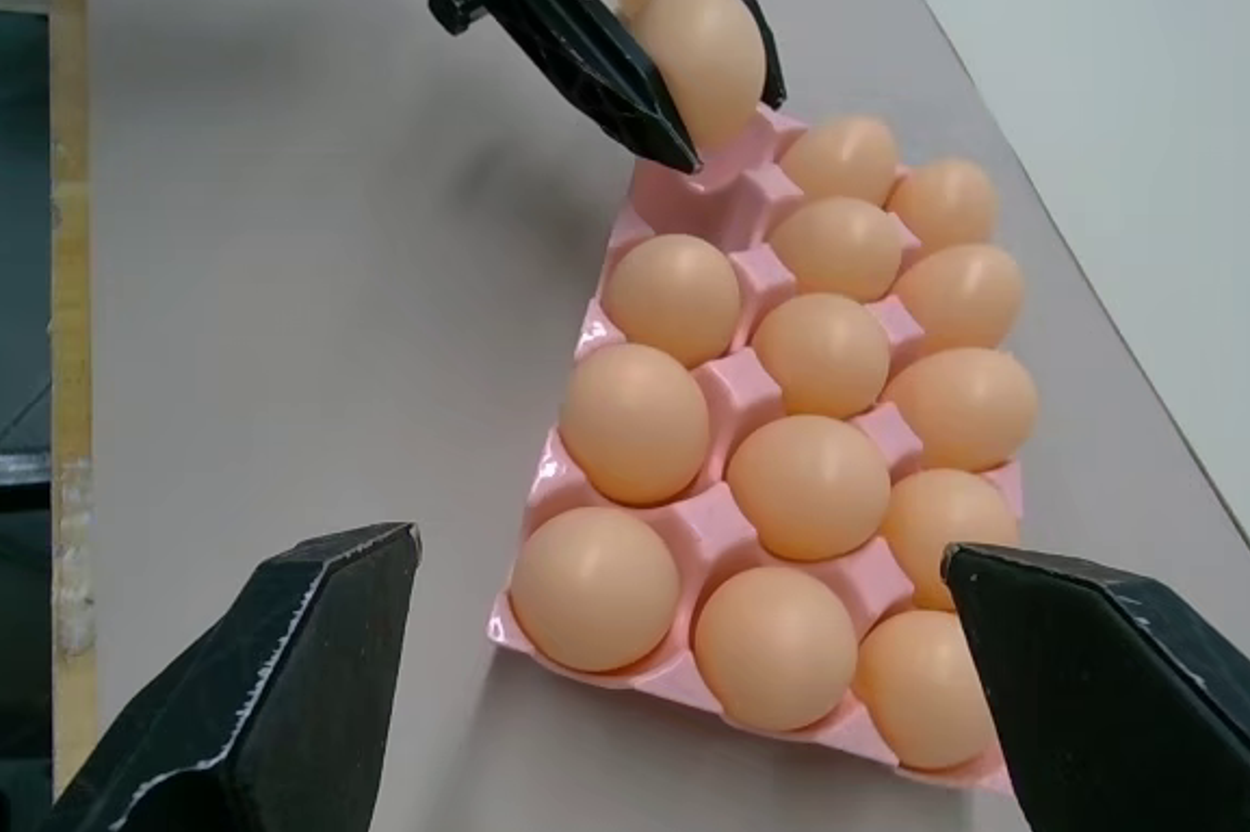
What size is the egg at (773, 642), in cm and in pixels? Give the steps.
Physical size ≈ 3.8 cm
Edges: (731, 580), (822, 715)
Size in pixels = sqrt((822 - 731)^2 + (715 - 580)^2) = 163 px
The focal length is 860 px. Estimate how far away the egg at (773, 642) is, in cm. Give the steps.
Distance from the camera = focal length * physical size / size in pixels = 860 * 3.8 / 163 = 20.0 cm
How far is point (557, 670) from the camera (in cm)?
19.9
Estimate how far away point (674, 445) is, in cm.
21.6
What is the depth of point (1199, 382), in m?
0.354
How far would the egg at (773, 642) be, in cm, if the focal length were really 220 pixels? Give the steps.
Distance from the camera = focal length * physical size / size in pixels = 220 * 3.8 / 163 = 5.1 cm
